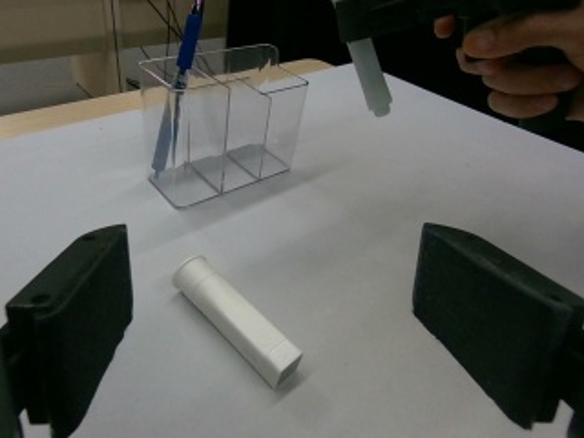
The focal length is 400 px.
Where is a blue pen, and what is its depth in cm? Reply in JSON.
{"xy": [168, 128], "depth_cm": 28.3}
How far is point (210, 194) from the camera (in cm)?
33.3
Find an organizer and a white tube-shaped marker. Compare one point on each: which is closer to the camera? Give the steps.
Organizer: pixel (221, 119), depth ≈ 29.2 cm
White tube-shaped marker: pixel (267, 351), depth ≈ 20.7 cm
Depths: 20.7 < 29.2
Closer to the camera: white tube-shaped marker
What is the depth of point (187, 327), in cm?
23.8
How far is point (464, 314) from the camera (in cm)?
8.2
